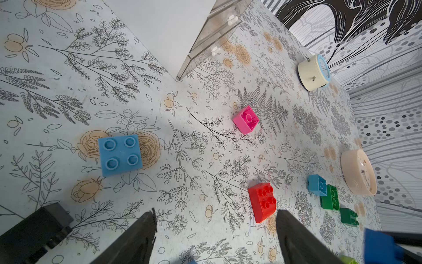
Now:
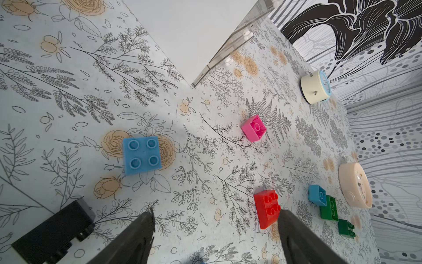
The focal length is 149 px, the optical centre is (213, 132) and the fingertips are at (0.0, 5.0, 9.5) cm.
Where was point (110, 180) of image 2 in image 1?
[88, 183]
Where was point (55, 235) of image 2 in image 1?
[27, 243]
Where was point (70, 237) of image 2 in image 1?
[42, 244]
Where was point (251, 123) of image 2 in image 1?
[242, 114]
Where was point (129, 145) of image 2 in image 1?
[104, 145]
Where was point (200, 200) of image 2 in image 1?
[189, 197]
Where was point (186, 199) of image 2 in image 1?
[174, 197]
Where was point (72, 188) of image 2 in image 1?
[47, 193]
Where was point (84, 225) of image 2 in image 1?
[56, 231]
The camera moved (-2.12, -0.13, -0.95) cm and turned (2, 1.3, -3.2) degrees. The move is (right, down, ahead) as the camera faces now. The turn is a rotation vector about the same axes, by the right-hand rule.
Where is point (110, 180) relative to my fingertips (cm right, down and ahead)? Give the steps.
In image 1: (88, 183)
Lens distortion: small
Corrected for the turn = (88, 183) rotated by (-2, -1.3, 3.2) degrees = (78, 183)
Parallax in x = 78 - 110 = -32 px
Pixels from centre = 78 - 213 = -135 px
Depth = (focal length * move right - pixels from centre * move ahead) / parallax = (149 * (-2.12) - (-135) * (-0.95)) / (-32) = (-315.88 - 128.25) / (-32) = -444.13 / (-32) = 13.9 cm
Right of the camera ~ -9.7 cm
Down from the camera ~ 4.2 cm
From the fingertips = (right, down, depth) - fingertips = (-9.7, 4.2, 13.9) - (0.0, 5.0, 9.5) = (-9.7, -0.8, 4.4) cm
Between the fingers? no
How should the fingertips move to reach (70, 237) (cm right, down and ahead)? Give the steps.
In image 1: (42, 244)
Lens distortion: small
Corrected for the turn = (42, 244) rotated by (-2, -1.3, 3.2) degrees = (23, 245)
Parallax in x = 23 - 70 = -47 px
Pixels from centre = 23 - 213 = -190 px
Depth = (focal length * move right - pixels from centre * move ahead) / parallax = (149 * (-2.12) - (-190) * (-0.95)) / (-47) = (-315.88 - 180.5) / (-47) = -496.38 / (-47) = 10.6 cm
Right of the camera ~ -10.2 cm
Down from the camera ~ 7.0 cm
From the fingertips = (right, down, depth) - fingertips = (-10.2, 7.0, 10.6) - (0.0, 5.0, 9.5) = (-10.2, 2.0, 1.1) cm
Between the fingers? no
